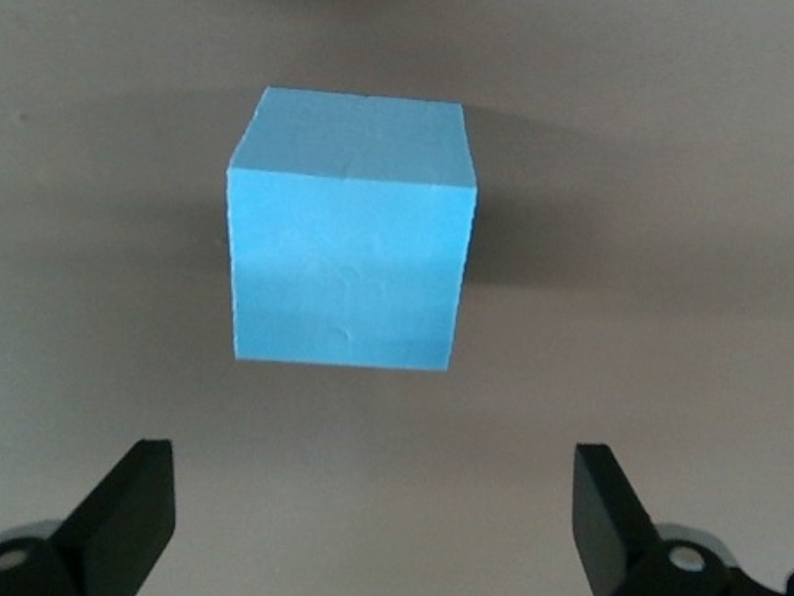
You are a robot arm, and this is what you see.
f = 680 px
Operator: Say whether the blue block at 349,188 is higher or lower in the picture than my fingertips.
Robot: higher
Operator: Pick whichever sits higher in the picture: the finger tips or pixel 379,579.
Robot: the finger tips
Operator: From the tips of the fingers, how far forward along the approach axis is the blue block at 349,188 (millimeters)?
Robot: 12
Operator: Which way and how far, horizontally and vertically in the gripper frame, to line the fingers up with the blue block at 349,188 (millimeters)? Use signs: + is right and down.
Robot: [-7, -64]
